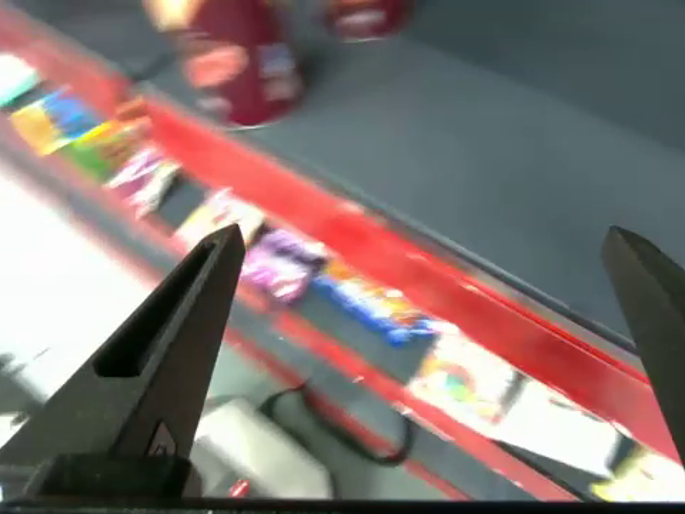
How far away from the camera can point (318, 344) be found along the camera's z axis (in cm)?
68.5

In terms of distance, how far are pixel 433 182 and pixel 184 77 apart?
193 mm

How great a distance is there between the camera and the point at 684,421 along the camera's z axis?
0.084m

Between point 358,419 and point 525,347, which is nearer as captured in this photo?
point 525,347

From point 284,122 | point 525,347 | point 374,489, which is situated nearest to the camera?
point 525,347

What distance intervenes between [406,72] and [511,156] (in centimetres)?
10.0

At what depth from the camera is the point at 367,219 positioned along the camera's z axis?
0.273 m

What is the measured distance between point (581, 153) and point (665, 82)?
0.317 feet

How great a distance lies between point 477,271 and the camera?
249 mm

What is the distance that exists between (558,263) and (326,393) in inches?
33.79

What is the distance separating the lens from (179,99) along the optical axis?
33.0 cm

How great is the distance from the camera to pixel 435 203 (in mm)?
273

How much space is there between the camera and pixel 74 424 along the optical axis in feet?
0.235

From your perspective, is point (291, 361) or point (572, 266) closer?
point (572, 266)

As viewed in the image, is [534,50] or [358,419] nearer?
[534,50]

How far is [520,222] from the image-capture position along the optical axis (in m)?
0.263

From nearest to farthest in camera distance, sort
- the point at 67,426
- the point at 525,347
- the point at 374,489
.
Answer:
1. the point at 67,426
2. the point at 525,347
3. the point at 374,489

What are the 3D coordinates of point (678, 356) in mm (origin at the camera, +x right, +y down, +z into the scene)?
(64, 19, 84)

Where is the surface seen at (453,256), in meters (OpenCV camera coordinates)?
(0.061, 0.000, 0.256)

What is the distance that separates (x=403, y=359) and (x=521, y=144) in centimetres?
41.6

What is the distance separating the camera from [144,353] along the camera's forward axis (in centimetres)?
8.8

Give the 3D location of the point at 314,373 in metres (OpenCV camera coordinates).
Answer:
(-0.059, 0.260, 1.060)

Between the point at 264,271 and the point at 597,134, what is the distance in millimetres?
522
